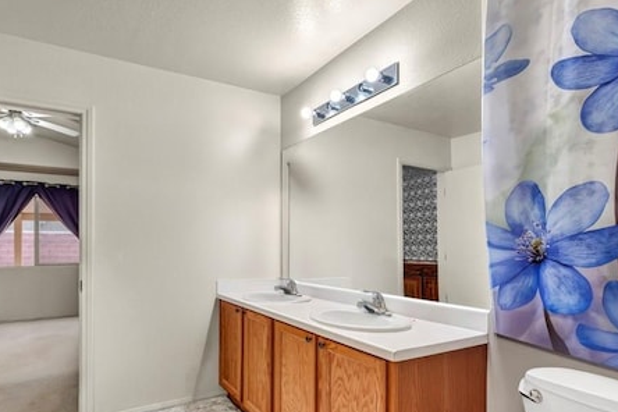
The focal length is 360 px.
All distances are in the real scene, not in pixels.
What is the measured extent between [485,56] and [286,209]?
1765 millimetres

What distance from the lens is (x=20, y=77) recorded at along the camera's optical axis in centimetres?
207

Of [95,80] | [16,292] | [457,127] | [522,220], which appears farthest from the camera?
[16,292]

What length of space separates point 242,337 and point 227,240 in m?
0.78

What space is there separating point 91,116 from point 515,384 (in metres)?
2.68

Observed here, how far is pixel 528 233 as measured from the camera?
4.48 feet

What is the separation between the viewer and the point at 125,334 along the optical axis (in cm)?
224

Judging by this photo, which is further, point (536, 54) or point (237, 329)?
point (237, 329)

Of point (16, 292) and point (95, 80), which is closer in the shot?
point (95, 80)

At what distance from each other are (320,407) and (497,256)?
989 mm

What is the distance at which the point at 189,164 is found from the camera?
261 centimetres

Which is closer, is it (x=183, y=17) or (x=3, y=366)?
(x=183, y=17)

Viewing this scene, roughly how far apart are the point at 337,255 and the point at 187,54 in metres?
1.66

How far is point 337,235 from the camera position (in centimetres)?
245

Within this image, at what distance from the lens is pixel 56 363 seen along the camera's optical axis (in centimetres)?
321

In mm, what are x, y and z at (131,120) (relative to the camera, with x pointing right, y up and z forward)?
(-1226, 579, 2409)

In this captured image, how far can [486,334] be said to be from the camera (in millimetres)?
1506

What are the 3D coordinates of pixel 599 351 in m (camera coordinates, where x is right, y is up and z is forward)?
(0.88, -0.45, 1.16)

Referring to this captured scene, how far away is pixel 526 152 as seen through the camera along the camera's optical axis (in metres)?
1.40

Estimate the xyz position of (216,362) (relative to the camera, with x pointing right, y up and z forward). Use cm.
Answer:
(-72, -120, 259)

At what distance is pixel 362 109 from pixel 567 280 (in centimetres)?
141

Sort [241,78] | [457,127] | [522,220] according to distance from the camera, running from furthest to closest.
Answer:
[241,78], [457,127], [522,220]

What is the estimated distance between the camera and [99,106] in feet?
7.56
